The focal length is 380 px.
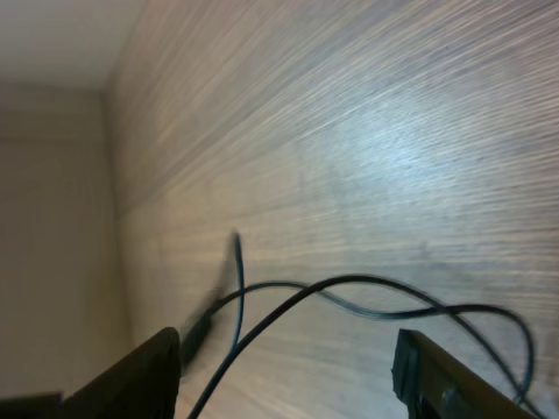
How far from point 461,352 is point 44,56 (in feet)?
2.49

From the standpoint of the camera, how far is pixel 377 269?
252 millimetres

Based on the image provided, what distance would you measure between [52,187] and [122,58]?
291 millimetres

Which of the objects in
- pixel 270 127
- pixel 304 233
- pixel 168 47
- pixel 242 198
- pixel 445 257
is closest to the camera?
pixel 445 257

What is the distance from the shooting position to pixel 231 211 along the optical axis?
406 millimetres

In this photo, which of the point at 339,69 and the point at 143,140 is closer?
the point at 339,69

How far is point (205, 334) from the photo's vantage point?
490 millimetres

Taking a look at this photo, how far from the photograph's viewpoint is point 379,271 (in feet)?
0.82

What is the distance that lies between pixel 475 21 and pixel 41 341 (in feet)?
2.67

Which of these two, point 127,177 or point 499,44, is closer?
point 499,44

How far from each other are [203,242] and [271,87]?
0.22 m

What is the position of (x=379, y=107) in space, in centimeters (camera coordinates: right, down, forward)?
(6.4, -6.5, 23.9)

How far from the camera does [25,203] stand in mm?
721

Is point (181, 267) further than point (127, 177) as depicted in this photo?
No

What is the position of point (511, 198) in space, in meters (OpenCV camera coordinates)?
(0.114, -0.005, 0.180)

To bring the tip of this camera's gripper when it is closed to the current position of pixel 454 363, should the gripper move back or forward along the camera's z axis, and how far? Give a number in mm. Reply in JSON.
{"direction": "back", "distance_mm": 22}

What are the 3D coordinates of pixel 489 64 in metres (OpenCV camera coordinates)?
(0.104, -0.072, 0.182)

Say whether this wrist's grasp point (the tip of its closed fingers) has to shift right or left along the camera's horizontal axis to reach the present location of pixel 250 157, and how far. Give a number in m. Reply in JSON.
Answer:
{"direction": "left", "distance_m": 0.031}

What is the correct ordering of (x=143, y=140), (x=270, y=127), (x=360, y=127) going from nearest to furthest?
(x=360, y=127)
(x=270, y=127)
(x=143, y=140)

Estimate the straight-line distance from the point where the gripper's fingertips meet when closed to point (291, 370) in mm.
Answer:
274

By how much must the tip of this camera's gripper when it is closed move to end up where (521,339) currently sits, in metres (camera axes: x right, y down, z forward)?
(0.117, 0.030, 0.087)

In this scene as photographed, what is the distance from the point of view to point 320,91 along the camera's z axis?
0.919ft

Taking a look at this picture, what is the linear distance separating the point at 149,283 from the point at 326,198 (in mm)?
480

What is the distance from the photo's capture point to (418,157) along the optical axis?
21.9cm

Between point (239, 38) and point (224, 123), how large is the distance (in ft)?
0.28

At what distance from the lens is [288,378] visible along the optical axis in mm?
349

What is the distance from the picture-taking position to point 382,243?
246 mm
